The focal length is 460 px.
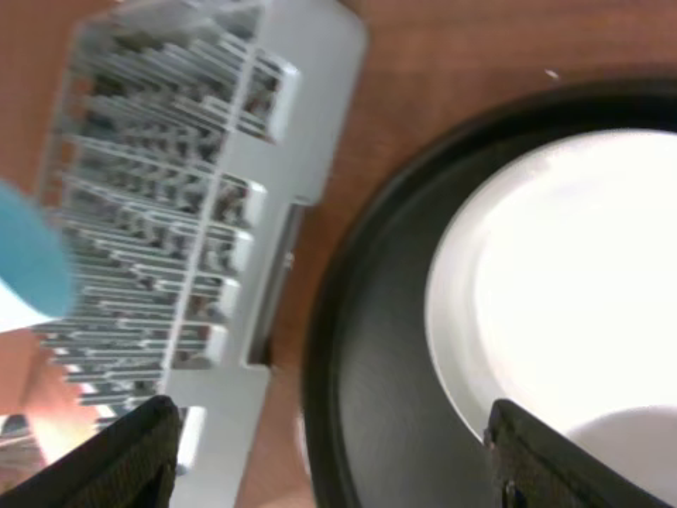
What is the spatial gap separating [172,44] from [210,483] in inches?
19.79

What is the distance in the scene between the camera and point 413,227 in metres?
0.336

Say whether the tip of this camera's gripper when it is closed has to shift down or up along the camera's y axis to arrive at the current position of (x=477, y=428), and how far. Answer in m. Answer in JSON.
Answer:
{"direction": "down", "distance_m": 0.066}

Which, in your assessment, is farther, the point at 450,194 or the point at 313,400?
the point at 313,400

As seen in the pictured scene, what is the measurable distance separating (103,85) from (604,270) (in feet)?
2.321

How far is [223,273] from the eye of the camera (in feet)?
1.195

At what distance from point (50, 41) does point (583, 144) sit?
87.5 cm

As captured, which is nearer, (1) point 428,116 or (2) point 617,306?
(2) point 617,306

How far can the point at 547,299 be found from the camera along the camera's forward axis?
0.871 feet

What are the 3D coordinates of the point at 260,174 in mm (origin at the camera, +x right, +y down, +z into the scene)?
(-62, -63, 360)

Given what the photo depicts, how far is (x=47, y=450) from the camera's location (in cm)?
74.6

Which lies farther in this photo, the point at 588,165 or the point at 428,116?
the point at 428,116

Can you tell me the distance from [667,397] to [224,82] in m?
0.472

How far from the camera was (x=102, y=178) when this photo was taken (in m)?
0.676

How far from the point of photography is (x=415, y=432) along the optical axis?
0.311 meters

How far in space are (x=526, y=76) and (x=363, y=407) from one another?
0.256 metres

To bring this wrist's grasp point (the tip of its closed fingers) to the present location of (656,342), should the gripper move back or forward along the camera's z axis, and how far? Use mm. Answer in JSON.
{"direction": "forward", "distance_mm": 134}

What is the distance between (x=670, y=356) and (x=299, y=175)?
0.278 meters

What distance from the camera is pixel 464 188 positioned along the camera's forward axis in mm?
313

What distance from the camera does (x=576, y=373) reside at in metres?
0.251

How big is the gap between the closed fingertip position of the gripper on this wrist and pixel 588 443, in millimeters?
209

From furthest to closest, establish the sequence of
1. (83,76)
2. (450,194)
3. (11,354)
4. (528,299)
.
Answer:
1. (11,354)
2. (83,76)
3. (450,194)
4. (528,299)

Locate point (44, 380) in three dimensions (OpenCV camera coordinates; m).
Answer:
(-0.530, 0.227, 0.807)

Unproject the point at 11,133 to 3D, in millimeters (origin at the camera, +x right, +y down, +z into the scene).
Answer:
(-557, -206, 761)

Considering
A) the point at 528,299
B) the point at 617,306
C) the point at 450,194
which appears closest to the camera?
the point at 617,306

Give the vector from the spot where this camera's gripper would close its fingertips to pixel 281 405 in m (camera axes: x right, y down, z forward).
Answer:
(-0.048, 0.099, 0.308)

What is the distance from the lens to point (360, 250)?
0.359 meters
